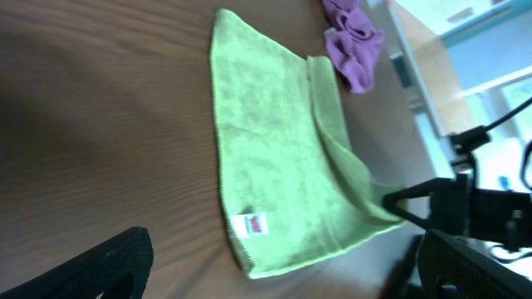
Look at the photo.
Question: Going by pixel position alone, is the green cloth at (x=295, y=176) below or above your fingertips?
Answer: above

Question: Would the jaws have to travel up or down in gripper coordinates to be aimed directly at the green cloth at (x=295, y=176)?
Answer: down

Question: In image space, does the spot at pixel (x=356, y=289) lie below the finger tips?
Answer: yes

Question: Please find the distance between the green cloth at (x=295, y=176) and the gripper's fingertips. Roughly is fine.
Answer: ~27 centimetres

